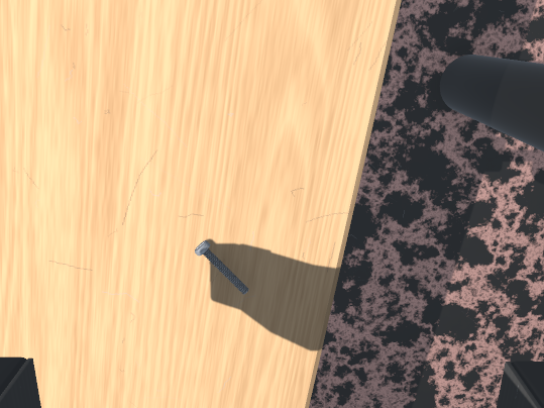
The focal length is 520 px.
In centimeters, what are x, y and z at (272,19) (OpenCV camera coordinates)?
(0.0, -5.6, 15.7)

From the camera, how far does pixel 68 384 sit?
0.660ft

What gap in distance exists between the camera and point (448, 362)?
0.981m

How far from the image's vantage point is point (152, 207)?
0.582 ft

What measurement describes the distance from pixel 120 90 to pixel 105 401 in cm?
12.1

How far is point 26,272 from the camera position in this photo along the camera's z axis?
0.186 m

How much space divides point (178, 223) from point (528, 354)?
39.07 inches

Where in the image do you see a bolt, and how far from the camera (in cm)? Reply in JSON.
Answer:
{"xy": [220, 266], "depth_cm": 18.0}

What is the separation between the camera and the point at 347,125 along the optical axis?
16.8cm

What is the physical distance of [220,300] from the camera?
189 mm

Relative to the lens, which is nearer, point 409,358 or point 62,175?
point 62,175

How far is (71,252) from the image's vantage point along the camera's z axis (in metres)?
0.183

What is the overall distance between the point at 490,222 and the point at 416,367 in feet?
1.030

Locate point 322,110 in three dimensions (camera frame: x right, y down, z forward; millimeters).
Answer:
(16, -30, 166)

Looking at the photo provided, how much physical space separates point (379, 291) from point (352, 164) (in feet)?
2.619

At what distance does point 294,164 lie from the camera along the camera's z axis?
0.172 meters
